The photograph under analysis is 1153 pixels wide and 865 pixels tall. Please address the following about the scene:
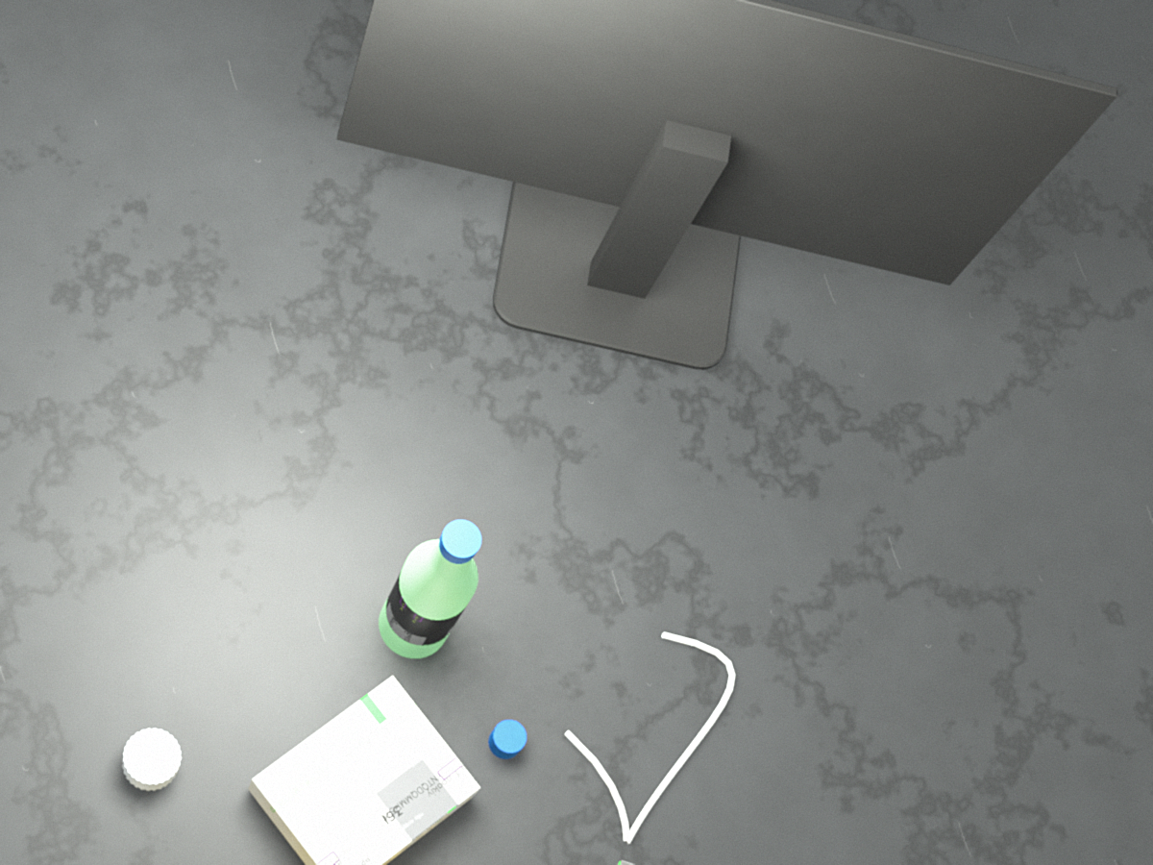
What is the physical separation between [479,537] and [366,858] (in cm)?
29.1

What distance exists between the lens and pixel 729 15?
173.4 cm

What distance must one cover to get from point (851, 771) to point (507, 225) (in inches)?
22.84

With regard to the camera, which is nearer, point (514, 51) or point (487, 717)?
point (514, 51)

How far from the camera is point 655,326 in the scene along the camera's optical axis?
6.941ft

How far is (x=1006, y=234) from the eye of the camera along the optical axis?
224.8 centimetres

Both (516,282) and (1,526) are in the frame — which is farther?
(516,282)

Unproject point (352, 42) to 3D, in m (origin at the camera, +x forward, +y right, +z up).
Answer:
(2.163, -0.209, 0.364)

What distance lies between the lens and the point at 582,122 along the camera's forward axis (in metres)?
1.905

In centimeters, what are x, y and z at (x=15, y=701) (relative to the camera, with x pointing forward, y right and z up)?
(187.4, -45.4, -21.7)

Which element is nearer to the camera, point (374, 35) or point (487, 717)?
point (374, 35)

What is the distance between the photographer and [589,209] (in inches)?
84.41

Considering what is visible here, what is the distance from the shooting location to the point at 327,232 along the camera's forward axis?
208.7cm

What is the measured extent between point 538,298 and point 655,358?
12.0cm

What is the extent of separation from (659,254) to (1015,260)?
1.326ft

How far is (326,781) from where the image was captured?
1.870 metres

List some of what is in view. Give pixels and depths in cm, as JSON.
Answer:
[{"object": "monitor", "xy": [704, 148], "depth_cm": 187.8}, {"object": "cylinder", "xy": [507, 739], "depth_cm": 193.0}]

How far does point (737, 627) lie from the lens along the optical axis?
203.8cm
